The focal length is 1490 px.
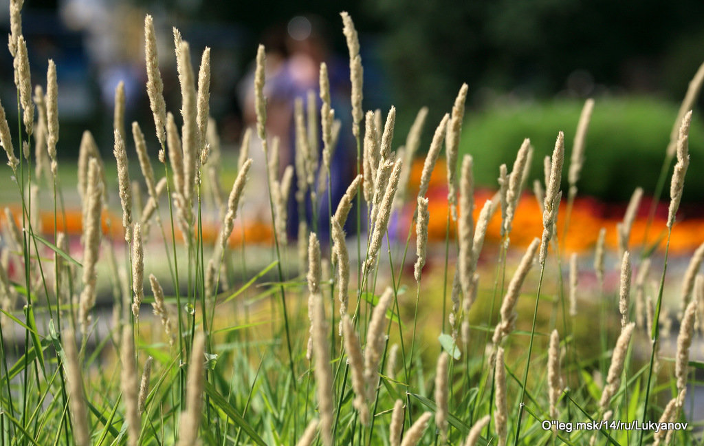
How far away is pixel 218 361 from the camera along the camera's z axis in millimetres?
3787

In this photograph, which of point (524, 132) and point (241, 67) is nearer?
point (524, 132)

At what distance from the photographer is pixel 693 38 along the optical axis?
44594 millimetres

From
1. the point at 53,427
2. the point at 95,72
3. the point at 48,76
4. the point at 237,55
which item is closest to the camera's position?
the point at 48,76

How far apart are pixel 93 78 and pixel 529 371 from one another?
37680mm

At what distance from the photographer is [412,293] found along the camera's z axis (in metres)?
7.24

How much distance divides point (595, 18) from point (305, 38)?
35811mm

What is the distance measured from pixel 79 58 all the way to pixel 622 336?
130 ft

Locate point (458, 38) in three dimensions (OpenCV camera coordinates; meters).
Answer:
(3.25, -5.63, 45.50)

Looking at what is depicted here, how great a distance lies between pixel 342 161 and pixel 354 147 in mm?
1065

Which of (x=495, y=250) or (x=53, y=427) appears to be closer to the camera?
(x=53, y=427)

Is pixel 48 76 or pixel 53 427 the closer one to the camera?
pixel 48 76

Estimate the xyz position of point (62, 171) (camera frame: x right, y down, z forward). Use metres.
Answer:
(-6.71, -1.19, 34.50)

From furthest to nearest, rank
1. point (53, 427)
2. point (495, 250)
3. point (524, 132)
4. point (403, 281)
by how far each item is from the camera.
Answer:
1. point (524, 132)
2. point (495, 250)
3. point (403, 281)
4. point (53, 427)

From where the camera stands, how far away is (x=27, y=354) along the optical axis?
256cm

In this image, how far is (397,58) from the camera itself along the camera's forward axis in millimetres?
44031

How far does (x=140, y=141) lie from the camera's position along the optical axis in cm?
267

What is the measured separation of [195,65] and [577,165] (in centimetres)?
5008

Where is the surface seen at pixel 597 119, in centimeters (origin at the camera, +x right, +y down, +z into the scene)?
(311, -131, 1883)

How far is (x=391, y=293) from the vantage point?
5.62ft

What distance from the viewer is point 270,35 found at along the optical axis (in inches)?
496

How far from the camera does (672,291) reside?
35.9ft

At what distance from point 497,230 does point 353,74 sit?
40.4 ft
